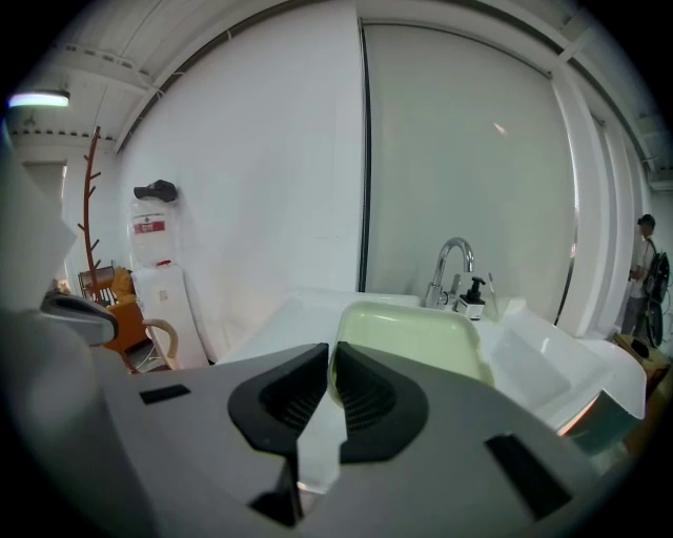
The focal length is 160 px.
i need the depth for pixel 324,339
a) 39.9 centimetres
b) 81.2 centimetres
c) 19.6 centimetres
a)
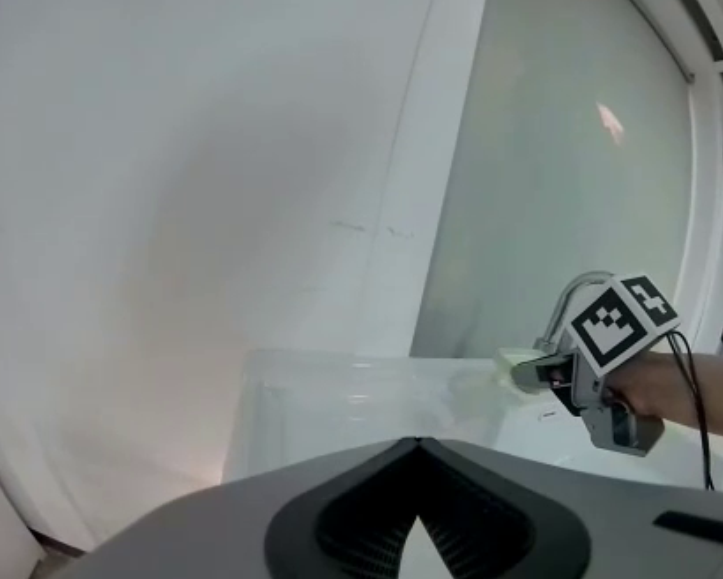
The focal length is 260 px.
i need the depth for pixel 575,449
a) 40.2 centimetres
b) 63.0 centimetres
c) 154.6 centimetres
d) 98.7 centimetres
a)
